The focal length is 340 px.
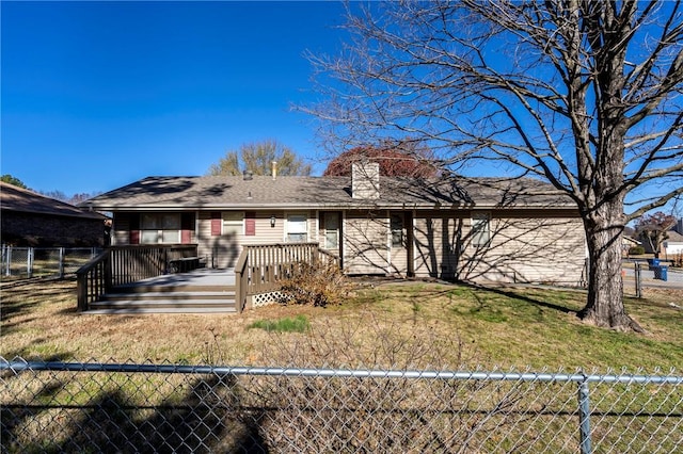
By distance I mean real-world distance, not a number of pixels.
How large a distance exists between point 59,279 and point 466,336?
48.1 feet

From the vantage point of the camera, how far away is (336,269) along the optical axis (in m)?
9.19

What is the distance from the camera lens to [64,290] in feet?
34.5

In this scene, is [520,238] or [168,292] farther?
[520,238]

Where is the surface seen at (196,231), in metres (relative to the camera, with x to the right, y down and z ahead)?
(-5.62, 0.19, 13.30)

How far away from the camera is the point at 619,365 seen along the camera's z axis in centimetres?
491

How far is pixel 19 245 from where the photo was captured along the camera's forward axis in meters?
19.0

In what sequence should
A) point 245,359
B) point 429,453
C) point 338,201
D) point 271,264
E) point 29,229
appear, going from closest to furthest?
point 429,453
point 245,359
point 271,264
point 338,201
point 29,229

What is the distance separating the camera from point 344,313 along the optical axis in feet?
24.9

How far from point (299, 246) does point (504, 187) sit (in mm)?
9977

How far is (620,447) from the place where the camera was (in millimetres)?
2990

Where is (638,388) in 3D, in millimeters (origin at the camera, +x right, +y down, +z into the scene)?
(3585, 1950, 4129)

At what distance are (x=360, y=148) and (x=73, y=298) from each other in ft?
28.0

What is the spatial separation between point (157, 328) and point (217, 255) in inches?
278

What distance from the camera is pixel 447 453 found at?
2.44 meters

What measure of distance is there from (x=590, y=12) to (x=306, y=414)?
808 cm

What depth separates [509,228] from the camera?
13469 millimetres

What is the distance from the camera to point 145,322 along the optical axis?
22.9ft

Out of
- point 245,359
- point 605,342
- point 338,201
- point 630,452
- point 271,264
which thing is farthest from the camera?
point 338,201

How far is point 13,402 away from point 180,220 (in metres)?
10.6

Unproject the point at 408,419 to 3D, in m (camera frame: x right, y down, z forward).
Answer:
(0.49, 1.41, 2.51)

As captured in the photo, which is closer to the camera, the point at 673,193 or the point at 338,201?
the point at 673,193

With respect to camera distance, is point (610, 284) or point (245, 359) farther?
point (610, 284)
